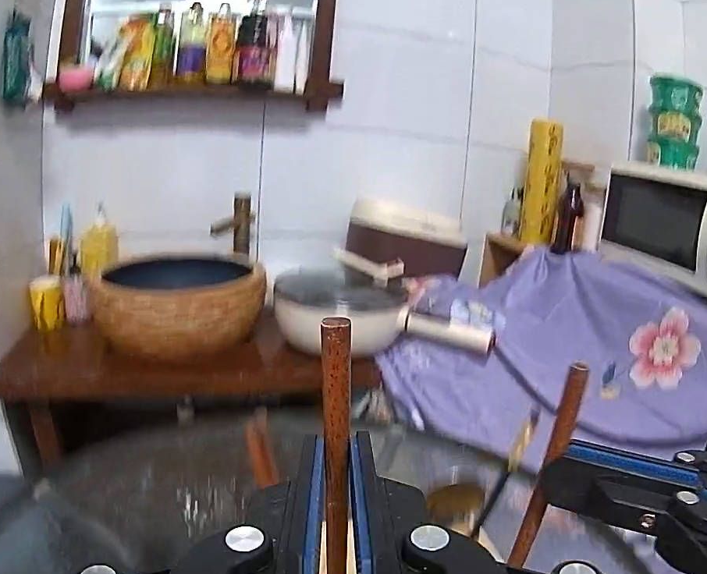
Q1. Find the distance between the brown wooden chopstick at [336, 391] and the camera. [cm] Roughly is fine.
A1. 12

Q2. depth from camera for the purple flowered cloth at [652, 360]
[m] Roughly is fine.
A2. 0.79

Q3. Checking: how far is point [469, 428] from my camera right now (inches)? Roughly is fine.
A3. 34

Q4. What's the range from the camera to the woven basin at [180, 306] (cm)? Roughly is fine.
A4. 82

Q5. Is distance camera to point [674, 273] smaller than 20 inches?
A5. no

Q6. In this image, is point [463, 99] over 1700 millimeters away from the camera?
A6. no

